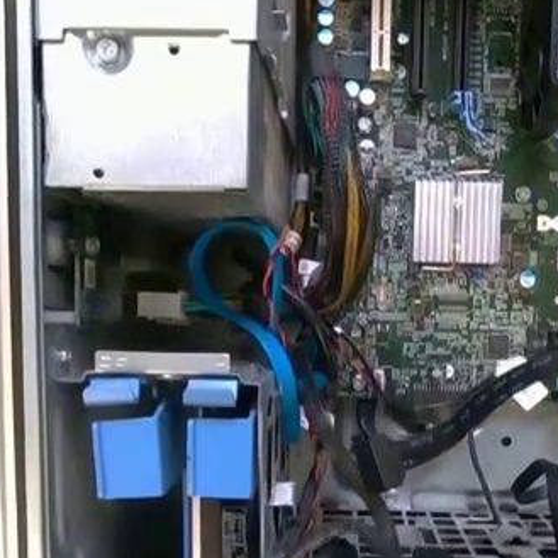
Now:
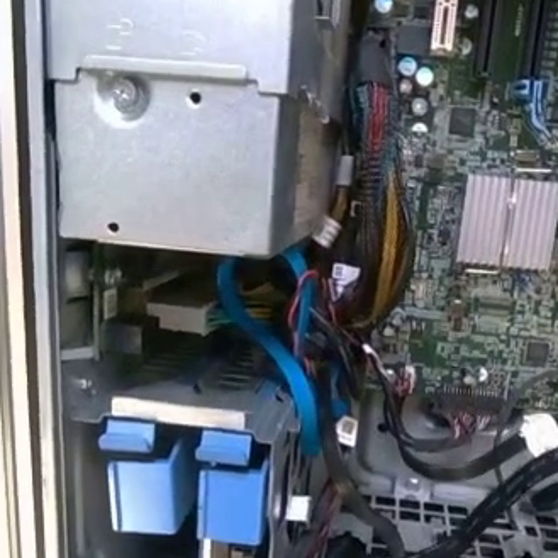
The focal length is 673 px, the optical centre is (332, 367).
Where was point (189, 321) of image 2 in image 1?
[164, 305]
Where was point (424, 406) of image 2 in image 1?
[396, 413]
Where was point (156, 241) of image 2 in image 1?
[140, 183]
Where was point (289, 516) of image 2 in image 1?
[274, 501]
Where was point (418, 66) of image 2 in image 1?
[360, 88]
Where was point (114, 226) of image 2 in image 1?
[98, 172]
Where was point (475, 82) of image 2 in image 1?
[412, 101]
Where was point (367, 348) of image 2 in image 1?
[339, 330]
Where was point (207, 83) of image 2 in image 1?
[184, 36]
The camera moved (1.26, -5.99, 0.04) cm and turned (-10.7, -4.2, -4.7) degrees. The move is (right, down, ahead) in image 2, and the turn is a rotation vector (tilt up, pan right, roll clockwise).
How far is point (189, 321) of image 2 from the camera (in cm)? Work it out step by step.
Same point in image 1: (164, 305)
Lens distortion: small
Corrected for the turn = (164, 305) rotated by (10.7, 4.2, 4.7) degrees = (221, 164)
Shift in y = 164 − 321 = -157 px
Pixels from centre = 164 − 367 = -203 px
Depth = (focal length × move down − pixels from centre × move ahead) ÷ shift = (673 × (-5.99) − (-203) × 0.04) ÷ (-157) = (-4031.27 − (-8.12)) ÷ (-157) = -4023.15 ÷ (-157) = 25.6 cm
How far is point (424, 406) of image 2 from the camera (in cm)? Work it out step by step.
Same point in image 1: (396, 413)
Lens distortion: small
Corrected for the turn = (396, 413) rotated by (10.7, 4.2, 4.7) degrees = (448, 294)
Shift in y = 294 − 406 = -112 px
Pixels from centre = 294 − 367 = -73 px
Depth = (focal length × move down − pixels from centre × move ahead) ÷ shift = (673 × (-5.99) − (-73) × 0.04) ÷ (-112) = (-4031.27 − (-2.92)) ÷ (-112) = -4028.35 ÷ (-112) = 36.0 cm
